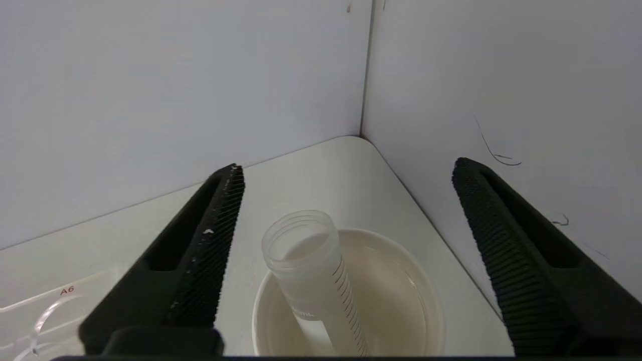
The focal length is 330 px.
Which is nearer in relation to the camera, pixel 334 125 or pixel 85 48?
pixel 85 48

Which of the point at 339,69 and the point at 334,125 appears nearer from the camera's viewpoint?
the point at 339,69

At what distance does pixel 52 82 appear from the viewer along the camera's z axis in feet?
0.601

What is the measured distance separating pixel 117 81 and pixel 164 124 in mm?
42

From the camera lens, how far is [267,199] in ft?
0.919

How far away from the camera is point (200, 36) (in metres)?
0.198

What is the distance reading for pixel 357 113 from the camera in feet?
1.014

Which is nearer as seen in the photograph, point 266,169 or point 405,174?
point 405,174

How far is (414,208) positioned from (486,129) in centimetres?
11.2

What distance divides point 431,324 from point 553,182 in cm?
8.3

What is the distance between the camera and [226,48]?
21.1 centimetres

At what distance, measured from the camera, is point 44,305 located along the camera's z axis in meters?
0.228

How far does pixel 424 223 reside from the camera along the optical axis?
262 mm

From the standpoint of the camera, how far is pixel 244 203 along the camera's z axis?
0.278 metres

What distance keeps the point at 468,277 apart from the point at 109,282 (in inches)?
10.31

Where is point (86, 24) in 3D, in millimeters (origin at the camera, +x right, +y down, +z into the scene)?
(-124, -84, 169)

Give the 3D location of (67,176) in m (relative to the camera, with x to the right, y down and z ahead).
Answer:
(-0.182, -0.006, 0.230)

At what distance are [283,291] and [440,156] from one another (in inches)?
5.39

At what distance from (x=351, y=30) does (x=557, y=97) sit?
15.4 centimetres

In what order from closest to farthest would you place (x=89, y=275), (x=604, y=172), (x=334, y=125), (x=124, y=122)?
1. (x=604, y=172)
2. (x=124, y=122)
3. (x=89, y=275)
4. (x=334, y=125)

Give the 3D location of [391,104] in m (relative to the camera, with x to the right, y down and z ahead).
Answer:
(0.053, -0.062, 0.253)

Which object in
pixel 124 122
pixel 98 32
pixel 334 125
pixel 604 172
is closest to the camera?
pixel 604 172

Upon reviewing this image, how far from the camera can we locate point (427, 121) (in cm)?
21.7
